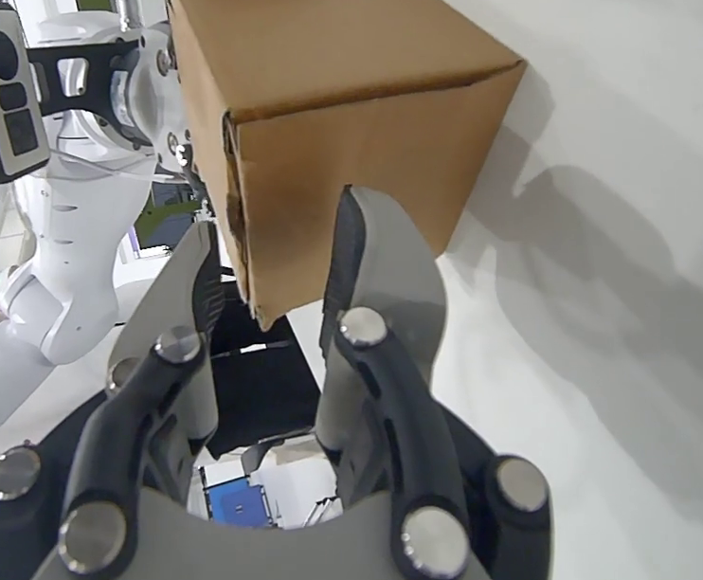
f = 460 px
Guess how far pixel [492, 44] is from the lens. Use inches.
Depth: 4.7 in.
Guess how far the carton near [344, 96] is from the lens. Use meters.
I'd estimate 0.101 m.
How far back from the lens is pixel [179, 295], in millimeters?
Roughly 96 mm.
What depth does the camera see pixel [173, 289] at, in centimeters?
It's about 9.7 cm away.
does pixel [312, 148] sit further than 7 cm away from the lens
yes
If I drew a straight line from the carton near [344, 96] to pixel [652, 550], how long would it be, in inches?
About 5.6 in.
